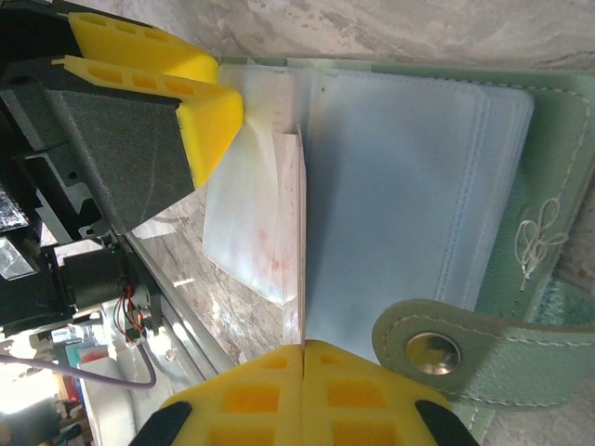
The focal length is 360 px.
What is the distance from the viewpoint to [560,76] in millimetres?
72

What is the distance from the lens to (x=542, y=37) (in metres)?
0.073

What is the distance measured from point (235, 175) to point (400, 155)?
87 millimetres

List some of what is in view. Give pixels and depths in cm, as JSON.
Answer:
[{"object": "thin pale plastic credit card", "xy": [290, 224], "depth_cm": 14.1}, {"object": "sage-green bifold card holder", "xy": [548, 177], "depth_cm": 7.8}]

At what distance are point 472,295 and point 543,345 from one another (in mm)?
25

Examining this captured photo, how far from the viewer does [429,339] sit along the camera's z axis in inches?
2.91

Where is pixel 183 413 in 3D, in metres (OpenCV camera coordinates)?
(-0.019, 0.032, 0.061)

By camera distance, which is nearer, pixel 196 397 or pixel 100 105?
pixel 196 397

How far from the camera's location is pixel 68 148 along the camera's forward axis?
11.6 cm

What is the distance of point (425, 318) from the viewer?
7.2cm

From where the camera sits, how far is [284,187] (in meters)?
0.140

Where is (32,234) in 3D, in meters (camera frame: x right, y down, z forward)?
(-0.094, 0.004, 0.127)

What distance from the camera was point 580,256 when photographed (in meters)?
0.076

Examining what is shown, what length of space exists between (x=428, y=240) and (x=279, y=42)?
9.5cm

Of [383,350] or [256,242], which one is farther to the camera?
[256,242]

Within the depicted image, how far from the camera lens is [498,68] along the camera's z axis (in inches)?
3.18

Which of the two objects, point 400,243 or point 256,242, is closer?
point 400,243

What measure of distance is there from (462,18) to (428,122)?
0.025m
